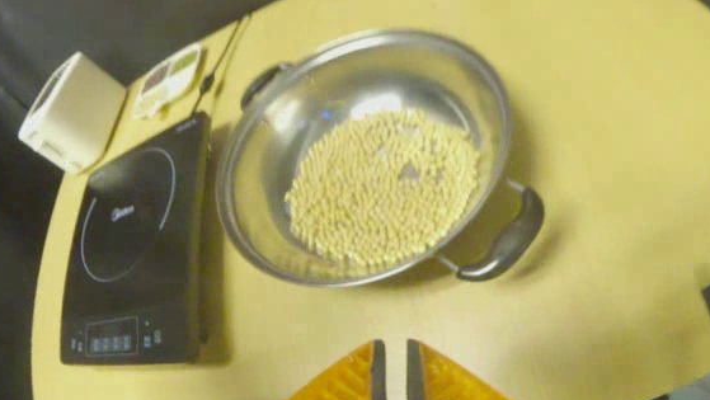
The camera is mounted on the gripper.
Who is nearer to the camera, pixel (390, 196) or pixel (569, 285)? Pixel (569, 285) is closer to the camera.
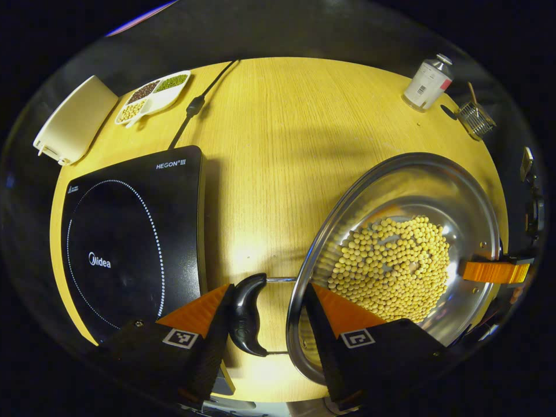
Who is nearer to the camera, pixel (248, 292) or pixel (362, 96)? Pixel (248, 292) is closer to the camera.
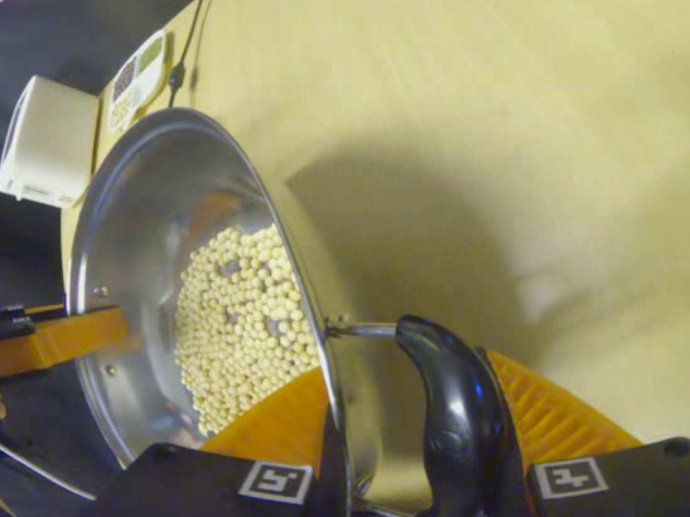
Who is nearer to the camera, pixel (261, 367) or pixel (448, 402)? Pixel (448, 402) is closer to the camera.
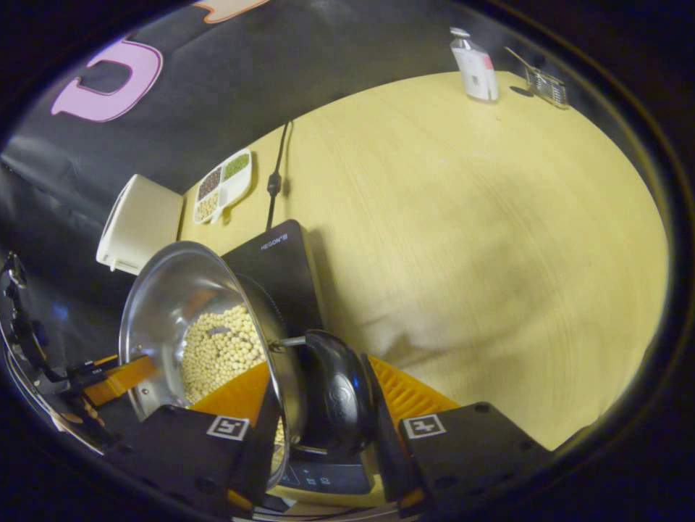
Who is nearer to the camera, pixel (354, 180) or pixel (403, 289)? Pixel (403, 289) is closer to the camera.
